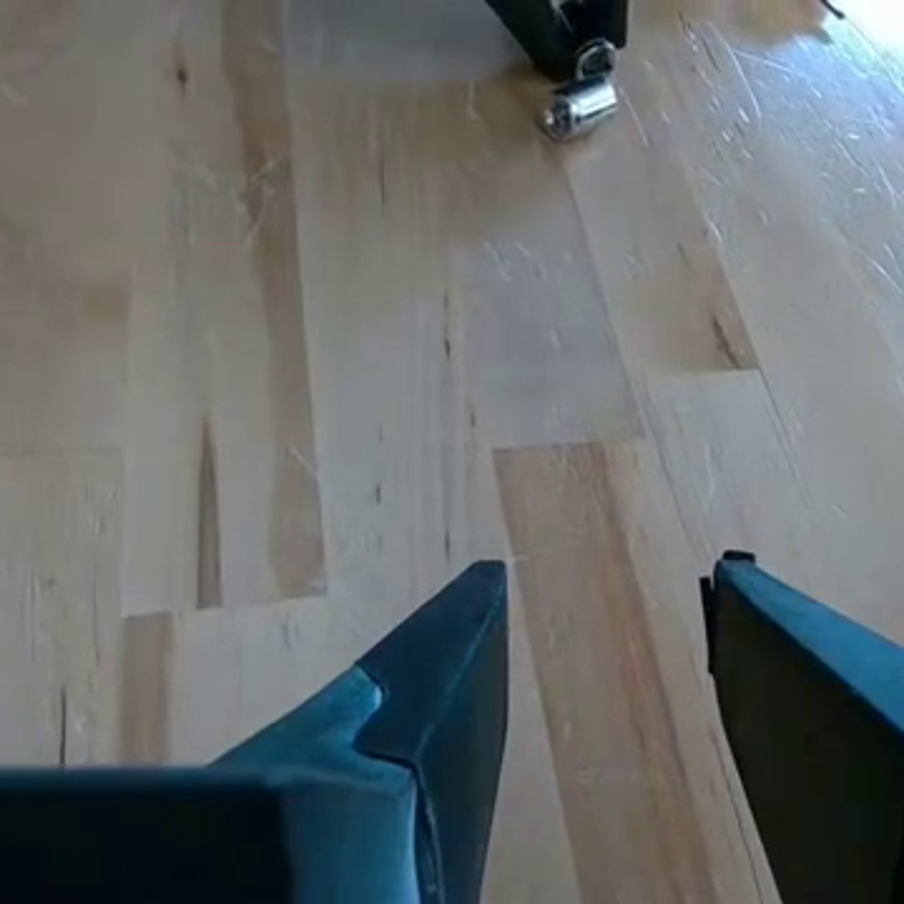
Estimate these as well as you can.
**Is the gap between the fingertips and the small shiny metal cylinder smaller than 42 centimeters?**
Yes

